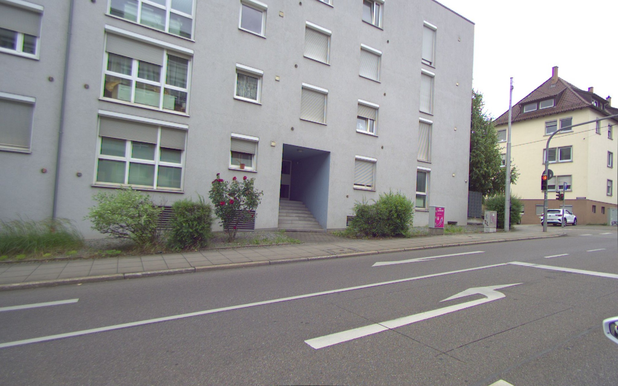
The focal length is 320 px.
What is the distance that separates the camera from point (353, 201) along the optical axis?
51.6ft

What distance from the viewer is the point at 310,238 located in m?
11.7

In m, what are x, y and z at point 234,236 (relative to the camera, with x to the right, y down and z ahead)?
(-2.73, 1.41, 11.30)

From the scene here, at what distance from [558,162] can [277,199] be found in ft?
106

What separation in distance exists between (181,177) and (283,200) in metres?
5.68

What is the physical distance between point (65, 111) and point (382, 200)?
38.6 feet

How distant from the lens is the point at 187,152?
38.5 feet

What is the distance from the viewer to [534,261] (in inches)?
321

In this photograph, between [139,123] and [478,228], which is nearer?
[139,123]

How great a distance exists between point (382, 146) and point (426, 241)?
642 centimetres

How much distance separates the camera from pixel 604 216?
30.1 meters

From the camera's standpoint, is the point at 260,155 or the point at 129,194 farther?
the point at 260,155

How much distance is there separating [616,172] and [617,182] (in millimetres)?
1174

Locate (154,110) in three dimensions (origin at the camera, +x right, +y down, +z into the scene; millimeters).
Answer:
(-5536, -2895, 11201)

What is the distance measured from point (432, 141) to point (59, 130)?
57.4ft

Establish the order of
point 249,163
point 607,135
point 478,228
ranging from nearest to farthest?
1. point 249,163
2. point 478,228
3. point 607,135

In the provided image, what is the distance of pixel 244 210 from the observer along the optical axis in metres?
10.9

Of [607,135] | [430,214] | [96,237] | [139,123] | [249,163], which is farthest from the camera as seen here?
[607,135]

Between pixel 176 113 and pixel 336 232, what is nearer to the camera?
pixel 176 113

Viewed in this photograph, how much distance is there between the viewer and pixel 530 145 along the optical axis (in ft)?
115

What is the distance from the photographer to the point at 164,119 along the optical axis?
1133cm

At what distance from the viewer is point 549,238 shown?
14.2 meters

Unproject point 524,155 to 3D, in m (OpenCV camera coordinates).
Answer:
(24.01, -4.34, 35.67)
